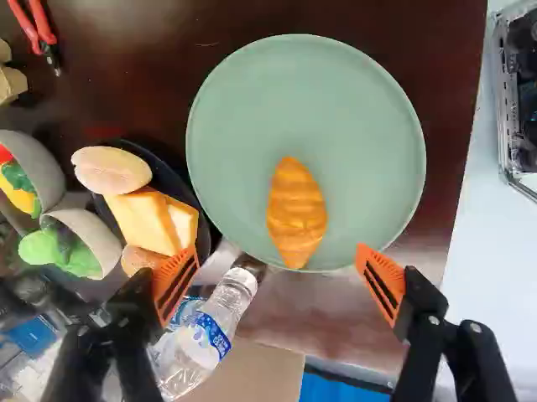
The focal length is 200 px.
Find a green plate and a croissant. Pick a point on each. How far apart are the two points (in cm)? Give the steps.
Green plate: pixel (361, 126), depth ≈ 17.6 cm
Croissant: pixel (295, 213), depth ≈ 20.2 cm
Difference in the image plane ≈ 9.6 cm
Depth difference = 20.2 - 17.6 = 2.6 cm
Straight-line distance = √(difference in the image plane² + depth difference²) = √(9.6² + 2.6²) = 9.9 cm
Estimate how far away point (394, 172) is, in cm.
18.2
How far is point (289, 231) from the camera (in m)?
0.209
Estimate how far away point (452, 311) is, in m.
1.070
